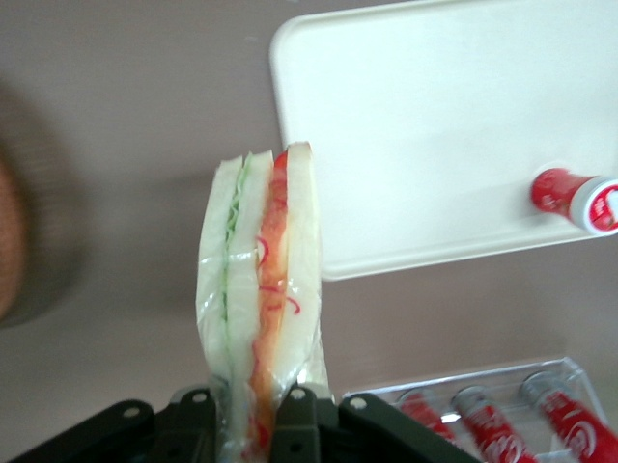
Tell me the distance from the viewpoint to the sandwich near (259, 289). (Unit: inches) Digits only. 5.4
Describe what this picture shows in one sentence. A black gripper is at a sandwich in clear wrapping, above a grey surface with a white tray and some red drink containers.
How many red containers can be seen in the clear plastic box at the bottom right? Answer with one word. Three
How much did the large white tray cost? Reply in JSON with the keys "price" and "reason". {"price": null, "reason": "The photo does not show what the tray cost."}
